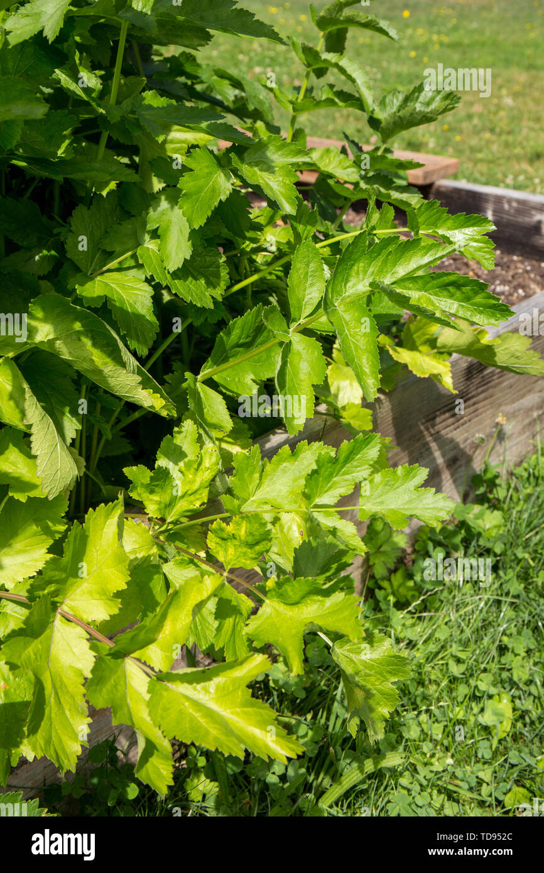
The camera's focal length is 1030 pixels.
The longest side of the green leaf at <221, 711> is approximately 12 centimetres.
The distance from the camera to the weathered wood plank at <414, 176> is 223 centimetres.
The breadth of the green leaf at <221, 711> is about 8 centimetres.
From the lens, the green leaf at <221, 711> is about 77 centimetres away.
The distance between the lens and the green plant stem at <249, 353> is 99 centimetres.
